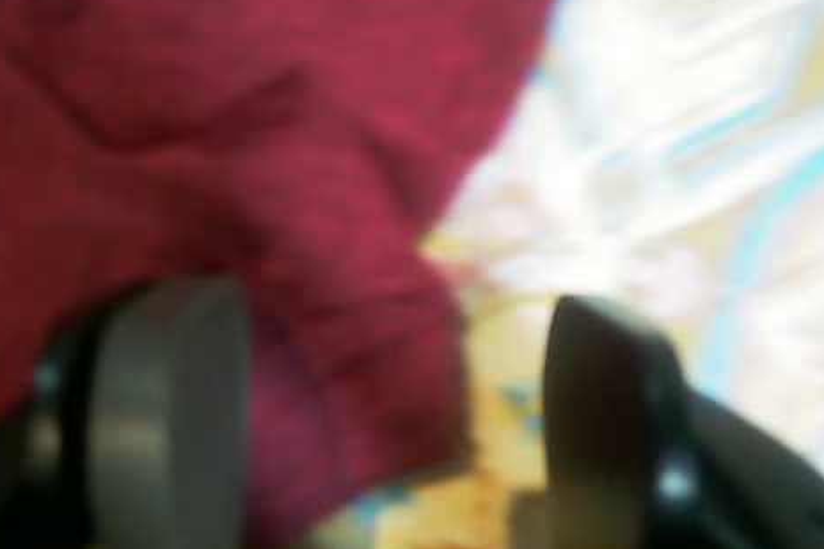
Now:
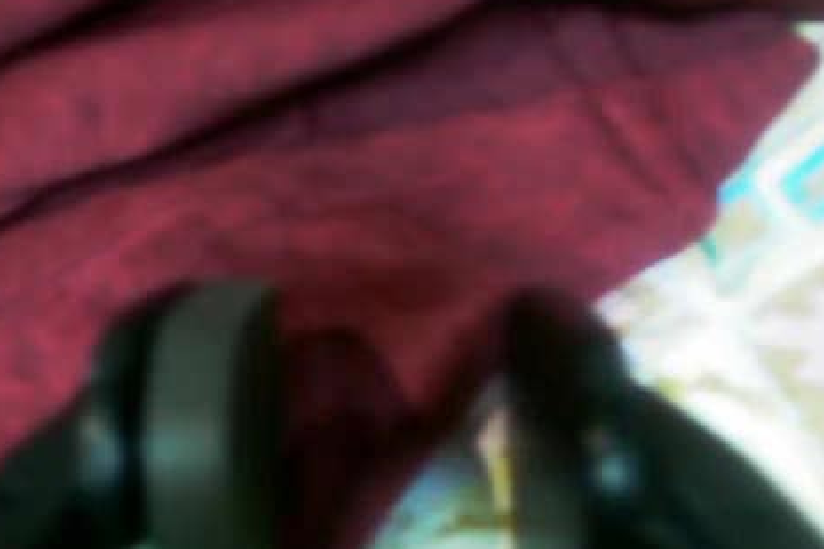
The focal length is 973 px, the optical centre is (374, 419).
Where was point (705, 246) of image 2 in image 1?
[598, 192]
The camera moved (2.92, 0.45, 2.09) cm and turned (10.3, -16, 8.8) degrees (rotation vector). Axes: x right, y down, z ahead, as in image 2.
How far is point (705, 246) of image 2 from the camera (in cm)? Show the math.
Same point in image 1: (598, 192)
Lens distortion: small
With the camera's turn undone = (598, 192) rotated by (-10.3, 16, -8.8) degrees = (871, 301)
Disparity in x = 871 − 705 = 166 px
Pixels from centre = 871 − 374 = 497 px
Depth = (focal length × move right − pixels from centre × move ahead) ÷ disparity = (973 × 2.92 − 497 × 2.09) ÷ 166 = (2841.16 − 1038.73) ÷ 166 = 1802.43 ÷ 166 = 10.9 cm
